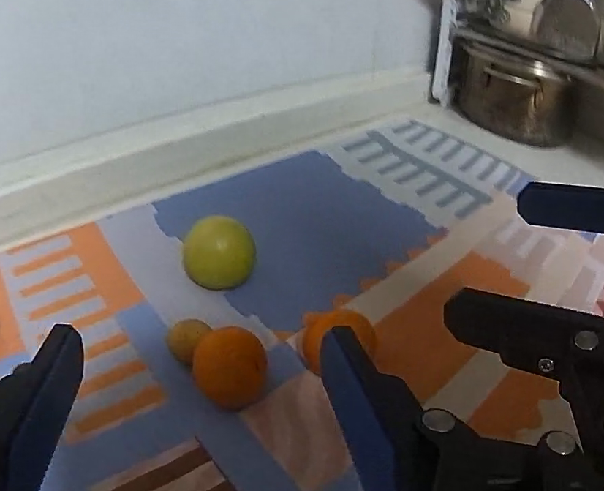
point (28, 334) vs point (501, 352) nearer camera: Point (501, 352).
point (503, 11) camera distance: 51cm.
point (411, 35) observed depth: 57cm.
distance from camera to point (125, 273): 30cm.
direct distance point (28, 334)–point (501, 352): 26cm.
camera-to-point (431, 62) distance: 64cm.
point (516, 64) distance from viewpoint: 50cm.
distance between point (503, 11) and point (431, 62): 15cm.
